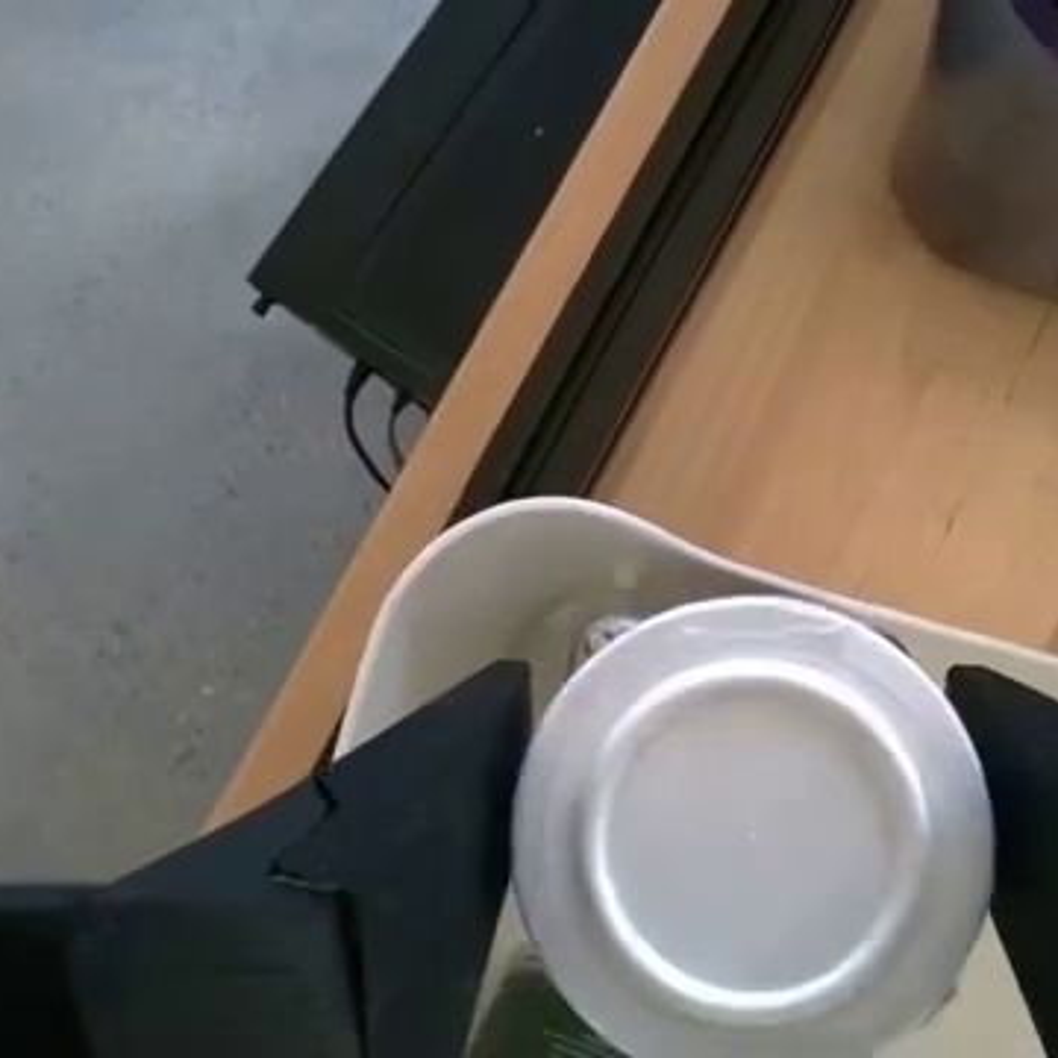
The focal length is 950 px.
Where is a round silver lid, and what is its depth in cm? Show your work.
Position in the image: (750, 809)
Endpoints: (515, 827), (988, 827)
Apparent size = 988 - 515 = 473 px
Real size ≈ 4.2 cm
Depth = focal length × real size / apparent size = 950 × 4.2 / 473 = 8.4 cm
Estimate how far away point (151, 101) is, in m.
1.10
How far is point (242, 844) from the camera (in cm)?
6.4
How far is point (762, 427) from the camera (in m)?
0.20
